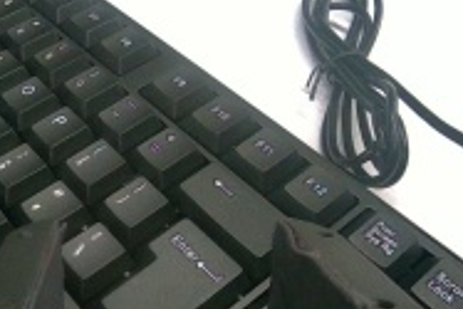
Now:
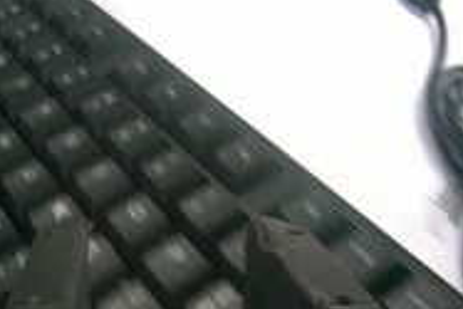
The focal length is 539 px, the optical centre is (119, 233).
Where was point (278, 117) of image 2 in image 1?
[170, 24]
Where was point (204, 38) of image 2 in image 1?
out of view
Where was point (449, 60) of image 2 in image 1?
out of view
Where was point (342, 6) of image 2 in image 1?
out of view
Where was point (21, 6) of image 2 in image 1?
out of view
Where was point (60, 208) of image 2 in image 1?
out of view
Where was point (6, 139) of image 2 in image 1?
out of view
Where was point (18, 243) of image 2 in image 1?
out of view
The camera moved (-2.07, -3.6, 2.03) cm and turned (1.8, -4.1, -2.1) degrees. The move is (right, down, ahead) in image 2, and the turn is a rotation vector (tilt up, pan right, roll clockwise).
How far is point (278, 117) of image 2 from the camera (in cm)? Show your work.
Match in image 1: (170, 24)
Lens distortion: small
Corrected for the turn = (170, 24) rotated by (-1.8, 4.1, 2.1) degrees = (216, 44)
Parallax in y = 44 - 117 = -73 px
Pixels from centre = 44 - 233 = -189 px
Depth = (focal length * move down - pixels from centre * move ahead) / parallax = (539 * (-3.6) - (-189) * 2.03) / (-73) = (-1940.4 - (-383.67)) / (-73) = -1556.73 / (-73) = 21.3 cm
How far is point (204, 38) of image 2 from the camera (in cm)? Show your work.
Match in image 1: out of view, so can't triangulate
Depth by eye ≈ 24.3 cm
